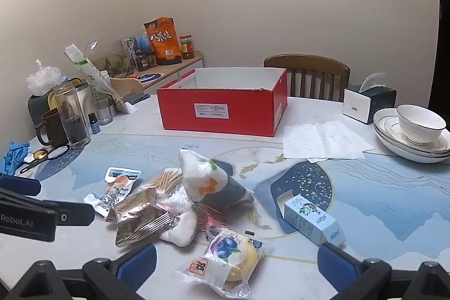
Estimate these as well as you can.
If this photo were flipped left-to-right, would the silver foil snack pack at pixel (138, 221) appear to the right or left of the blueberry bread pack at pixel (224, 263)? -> right
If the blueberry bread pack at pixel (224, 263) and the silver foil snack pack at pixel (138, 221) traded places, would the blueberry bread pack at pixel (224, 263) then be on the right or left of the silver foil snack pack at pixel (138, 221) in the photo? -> left
